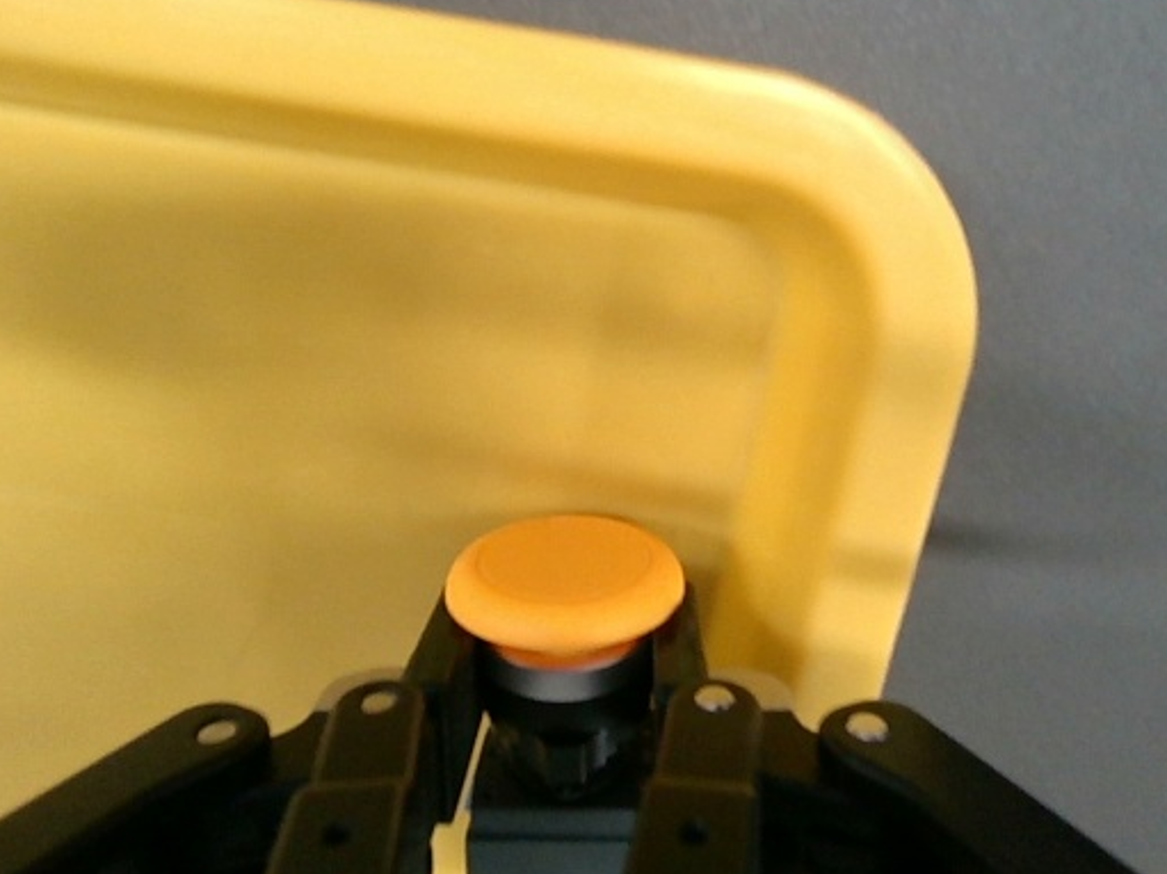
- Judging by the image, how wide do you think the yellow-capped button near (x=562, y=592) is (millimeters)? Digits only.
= 36
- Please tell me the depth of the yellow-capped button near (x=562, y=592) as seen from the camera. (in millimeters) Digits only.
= 130
